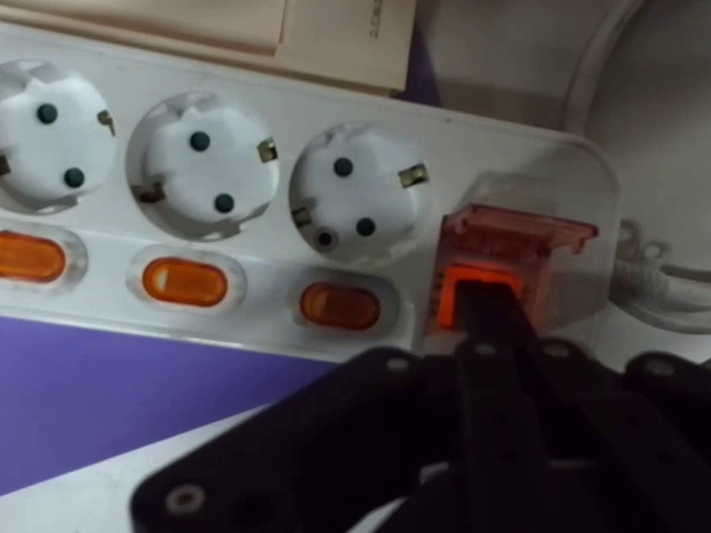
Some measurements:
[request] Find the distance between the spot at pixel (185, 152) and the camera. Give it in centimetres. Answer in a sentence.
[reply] The camera sees the spot at pixel (185, 152) at a depth of 18.1 cm.
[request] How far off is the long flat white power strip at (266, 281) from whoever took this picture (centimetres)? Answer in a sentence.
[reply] The estimated depth of the long flat white power strip at (266, 281) from the camera is 17.2 cm.
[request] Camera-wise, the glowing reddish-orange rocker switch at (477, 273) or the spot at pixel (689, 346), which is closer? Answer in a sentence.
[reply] Of the two, the glowing reddish-orange rocker switch at (477, 273) and the spot at pixel (689, 346), the one nearest the camera is the glowing reddish-orange rocker switch at (477, 273).
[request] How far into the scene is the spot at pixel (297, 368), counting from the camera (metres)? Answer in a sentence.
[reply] The camera sees the spot at pixel (297, 368) at a depth of 0.212 m.
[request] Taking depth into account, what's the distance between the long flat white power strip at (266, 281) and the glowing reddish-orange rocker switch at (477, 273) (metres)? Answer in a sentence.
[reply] A string stretched from the long flat white power strip at (266, 281) to the glowing reddish-orange rocker switch at (477, 273) would measure 0.059 m.
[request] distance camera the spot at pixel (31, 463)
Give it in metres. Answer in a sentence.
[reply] The camera is separated from the spot at pixel (31, 463) by 0.205 m.
